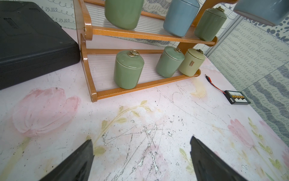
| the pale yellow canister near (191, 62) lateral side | right |
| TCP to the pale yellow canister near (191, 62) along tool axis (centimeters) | 35 |
